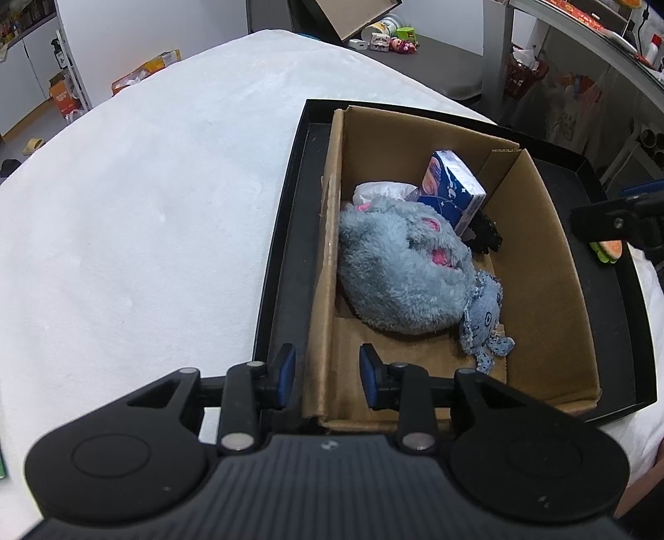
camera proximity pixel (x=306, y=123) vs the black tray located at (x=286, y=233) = the black tray located at (x=286, y=233)
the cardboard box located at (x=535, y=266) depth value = 19cm
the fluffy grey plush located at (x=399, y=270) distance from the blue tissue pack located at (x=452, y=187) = 8cm
